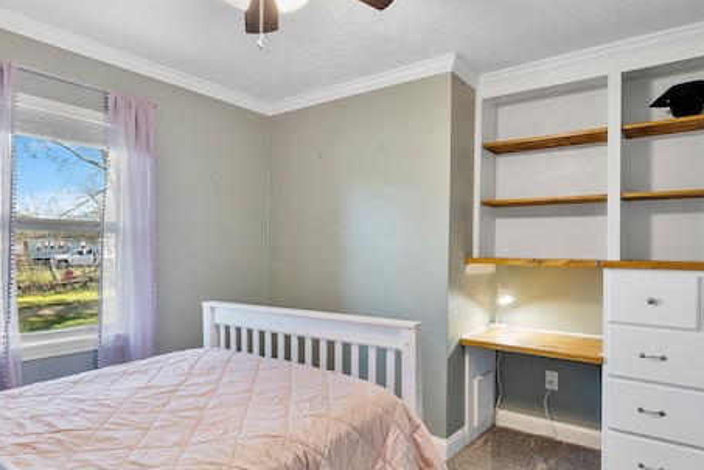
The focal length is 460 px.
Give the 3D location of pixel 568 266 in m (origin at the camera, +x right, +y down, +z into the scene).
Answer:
(1.28, 0.19, 2.65)

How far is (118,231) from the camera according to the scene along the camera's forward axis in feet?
8.89

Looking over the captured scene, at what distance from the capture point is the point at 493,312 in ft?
10.5

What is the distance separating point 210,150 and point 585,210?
8.34ft

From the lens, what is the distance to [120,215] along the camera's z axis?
272 centimetres

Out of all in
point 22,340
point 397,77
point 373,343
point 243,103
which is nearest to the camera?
point 373,343

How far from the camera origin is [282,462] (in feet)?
4.09

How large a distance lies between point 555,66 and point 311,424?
2460 mm

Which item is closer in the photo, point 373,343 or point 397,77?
point 373,343

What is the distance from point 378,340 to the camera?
6.67 ft

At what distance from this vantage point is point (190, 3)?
2.24m

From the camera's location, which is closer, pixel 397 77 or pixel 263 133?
pixel 397 77

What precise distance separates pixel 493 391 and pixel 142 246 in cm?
247

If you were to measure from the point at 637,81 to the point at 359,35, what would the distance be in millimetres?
1653

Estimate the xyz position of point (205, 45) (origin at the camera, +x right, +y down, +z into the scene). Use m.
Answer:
(-0.82, -1.06, 2.68)

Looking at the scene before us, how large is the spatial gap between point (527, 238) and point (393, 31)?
158cm

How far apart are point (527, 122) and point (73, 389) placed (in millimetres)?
2931

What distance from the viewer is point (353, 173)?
3182 millimetres

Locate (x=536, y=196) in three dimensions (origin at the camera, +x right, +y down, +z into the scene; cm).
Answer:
(123, -25, 300)

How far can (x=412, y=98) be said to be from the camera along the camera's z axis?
2.91 m

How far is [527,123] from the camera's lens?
3078 millimetres

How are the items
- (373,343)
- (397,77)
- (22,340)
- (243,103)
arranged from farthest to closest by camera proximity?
(243,103) > (397,77) > (22,340) > (373,343)

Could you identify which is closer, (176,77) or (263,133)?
(176,77)
